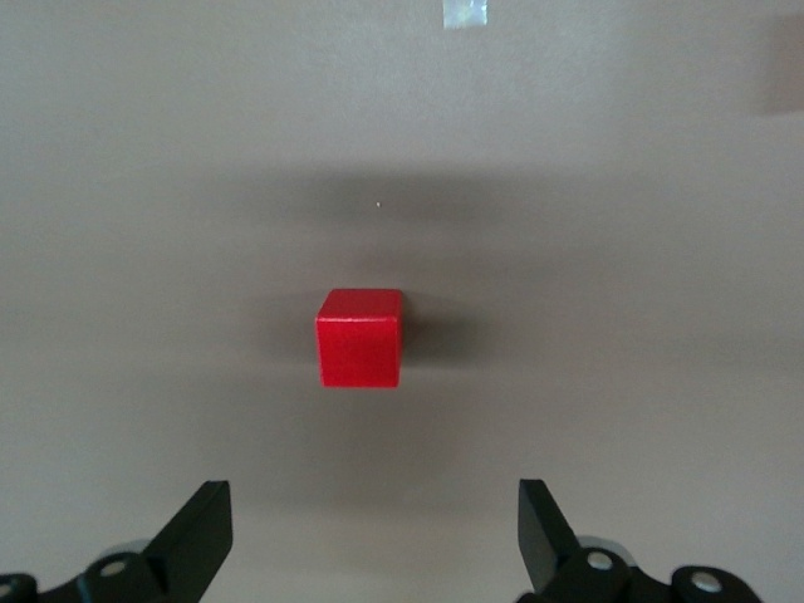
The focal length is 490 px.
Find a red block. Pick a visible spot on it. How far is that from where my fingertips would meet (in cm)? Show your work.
Where the fingertips would meet: pixel (375, 491), depth ≈ 16.4 cm
Red block: pixel (358, 320), depth ≈ 28.9 cm
Ahead = object depth - fingertip depth = 28.9 - 16.4 = 12.5 cm
Right of the fingertips ≈ -1.8 cm
Down from the fingertips ≈ -5.4 cm
Total distance = √(ahead² + right² + down²) = √(12.5² + (-1.8)² + (-5.4)²) = 13.7 cm
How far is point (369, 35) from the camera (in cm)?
27.6
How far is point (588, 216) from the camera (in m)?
0.309
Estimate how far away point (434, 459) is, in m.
0.384
